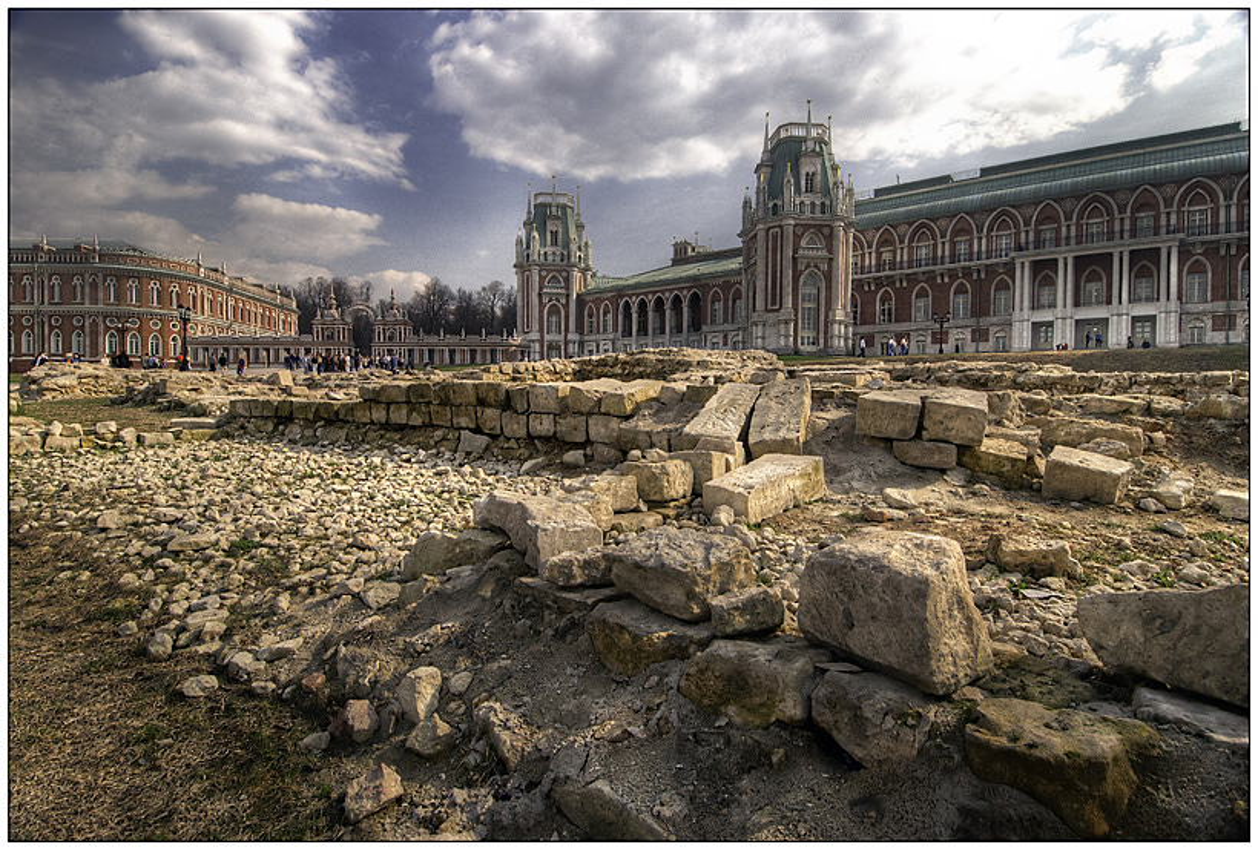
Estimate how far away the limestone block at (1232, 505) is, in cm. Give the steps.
Edge pixels: (1210, 504), (1249, 504)
Actual size ≈ 31.6 cm
Size in the image = 1249 - 1210 = 39 px
Focal length ≈ 600 px
Depth = focal length × actual size / size in the image = 600 × 31.6 / 39 = 486.2 cm
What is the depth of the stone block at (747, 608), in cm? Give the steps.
Edge pixels: (710, 618), (784, 606)
Actual size ≈ 37.5 cm
Size in the image = √((784 - 710)² + (618 - 606)²) = 75 px
Depth = focal length × actual size / size in the image = 600 × 37.5 / 75 = 300.0 cm
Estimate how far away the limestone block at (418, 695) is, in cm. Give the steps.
Edge pixels: (418, 667), (418, 722)
Actual size ≈ 29.1 cm
Size in the image = 722 - 667 = 55 px
Depth = focal length × actual size / size in the image = 600 × 29.1 / 55 = 317.5 cm
